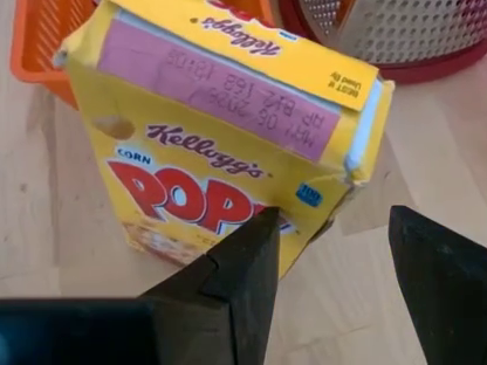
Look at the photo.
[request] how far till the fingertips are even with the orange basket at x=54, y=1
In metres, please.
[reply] 0.111 metres.
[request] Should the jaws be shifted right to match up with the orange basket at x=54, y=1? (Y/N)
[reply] N.
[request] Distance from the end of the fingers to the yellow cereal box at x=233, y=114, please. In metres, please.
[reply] 0.045 metres.
